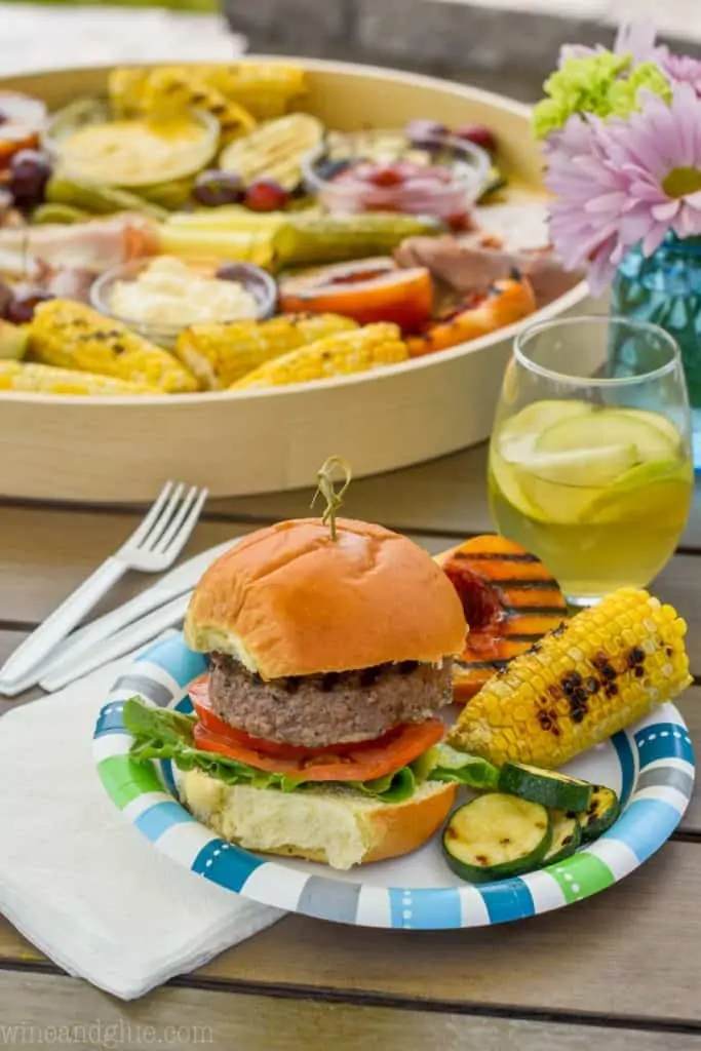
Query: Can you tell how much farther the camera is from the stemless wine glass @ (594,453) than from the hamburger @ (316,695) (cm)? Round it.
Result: 14 cm.
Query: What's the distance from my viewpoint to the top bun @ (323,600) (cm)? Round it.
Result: 82 cm.
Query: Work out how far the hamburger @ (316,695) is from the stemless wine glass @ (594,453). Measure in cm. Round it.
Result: 20 cm.
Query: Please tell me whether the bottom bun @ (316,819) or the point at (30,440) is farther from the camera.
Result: The point at (30,440).
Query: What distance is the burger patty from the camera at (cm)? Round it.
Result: 82 cm.
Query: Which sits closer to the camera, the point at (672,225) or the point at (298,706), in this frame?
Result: The point at (298,706).
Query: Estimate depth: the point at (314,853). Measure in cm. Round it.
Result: 84 cm.
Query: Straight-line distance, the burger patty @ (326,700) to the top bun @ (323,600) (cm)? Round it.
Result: 4 cm.
